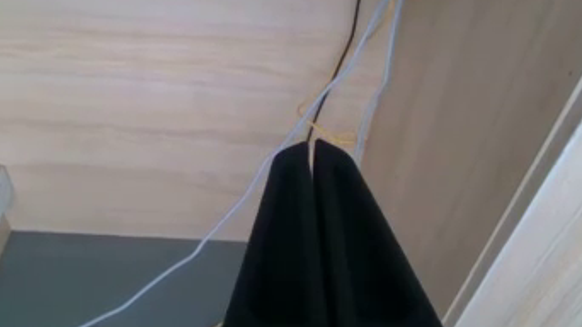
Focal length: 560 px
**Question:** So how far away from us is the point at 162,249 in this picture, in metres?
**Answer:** Estimated at 1.217 m.

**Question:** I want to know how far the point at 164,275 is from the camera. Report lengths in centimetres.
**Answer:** Roughly 117.3 cm.

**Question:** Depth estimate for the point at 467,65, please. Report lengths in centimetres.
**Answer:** Around 59.1 cm.

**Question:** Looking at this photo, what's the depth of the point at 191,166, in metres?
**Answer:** It's 1.090 m away.

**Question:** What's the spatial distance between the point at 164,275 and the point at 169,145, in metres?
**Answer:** roughly 0.295 m

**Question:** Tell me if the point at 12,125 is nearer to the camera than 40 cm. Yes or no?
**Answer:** no

